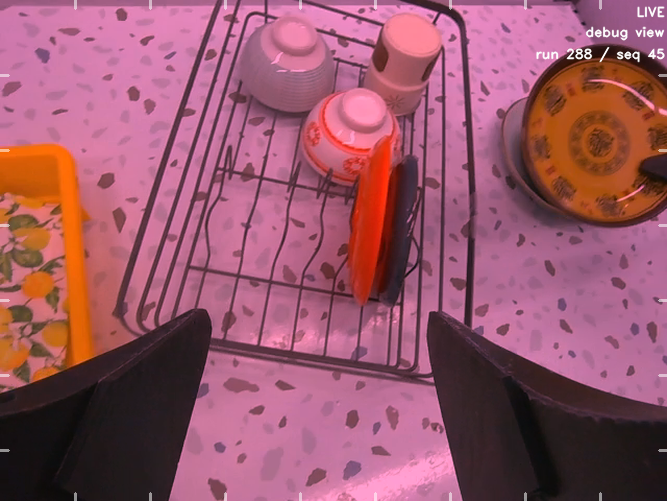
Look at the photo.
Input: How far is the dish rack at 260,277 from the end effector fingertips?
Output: Around 265 millimeters, I'd say.
